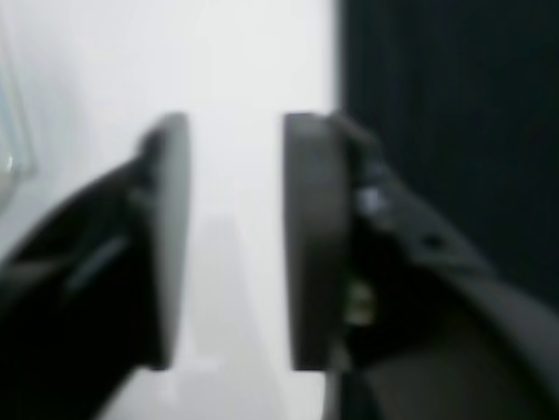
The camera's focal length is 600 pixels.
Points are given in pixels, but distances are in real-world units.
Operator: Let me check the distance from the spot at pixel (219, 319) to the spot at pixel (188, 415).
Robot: 3.5 cm
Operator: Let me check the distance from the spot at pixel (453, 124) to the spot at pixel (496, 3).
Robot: 4.2 cm
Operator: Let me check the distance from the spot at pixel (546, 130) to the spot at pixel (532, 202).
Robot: 2.3 cm
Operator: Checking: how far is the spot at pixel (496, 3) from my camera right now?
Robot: 19.5 cm
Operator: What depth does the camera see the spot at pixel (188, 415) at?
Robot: 21.6 cm
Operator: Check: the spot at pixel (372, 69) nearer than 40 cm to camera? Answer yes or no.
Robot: yes
